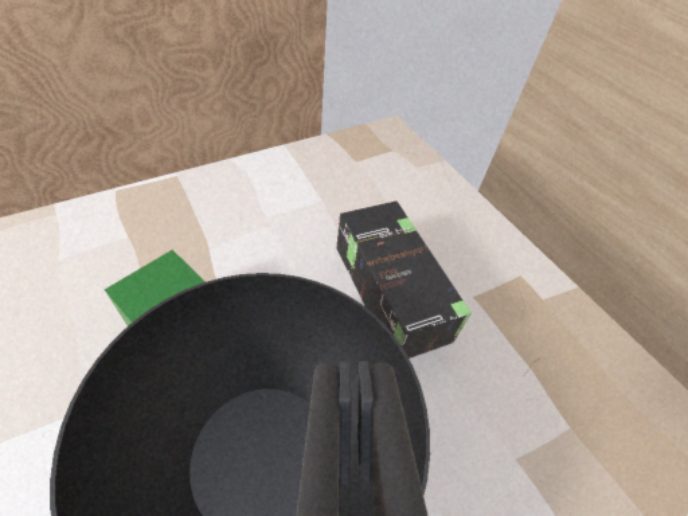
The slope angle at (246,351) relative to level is 55°.
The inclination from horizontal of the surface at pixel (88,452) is 72°.
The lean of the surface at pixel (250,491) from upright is 90°.
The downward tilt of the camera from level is 51°.
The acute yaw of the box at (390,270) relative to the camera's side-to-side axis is 68°.
